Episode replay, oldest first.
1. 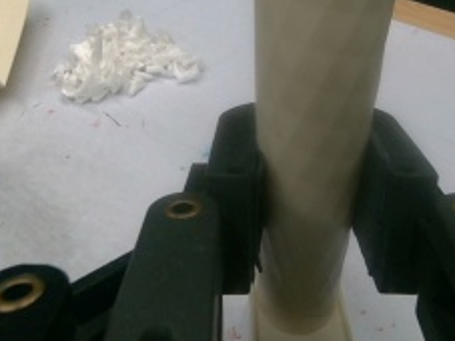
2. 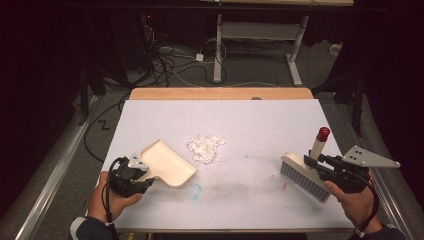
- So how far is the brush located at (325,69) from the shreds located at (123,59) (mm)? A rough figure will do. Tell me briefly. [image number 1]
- approx 351 mm
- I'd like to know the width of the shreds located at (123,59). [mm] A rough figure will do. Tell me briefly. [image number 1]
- roughly 110 mm
